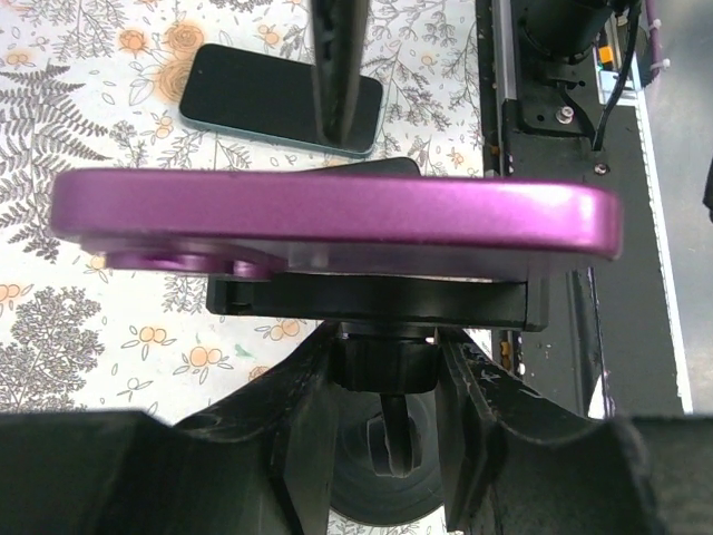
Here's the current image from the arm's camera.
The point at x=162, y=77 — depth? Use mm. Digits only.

384

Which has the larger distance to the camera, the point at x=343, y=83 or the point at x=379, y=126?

point at x=379, y=126

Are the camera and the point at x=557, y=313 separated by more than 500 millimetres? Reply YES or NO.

NO

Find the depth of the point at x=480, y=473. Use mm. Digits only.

80

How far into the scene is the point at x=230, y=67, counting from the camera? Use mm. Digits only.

378

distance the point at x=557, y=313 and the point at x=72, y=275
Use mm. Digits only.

335

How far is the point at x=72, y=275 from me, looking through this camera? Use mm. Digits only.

333

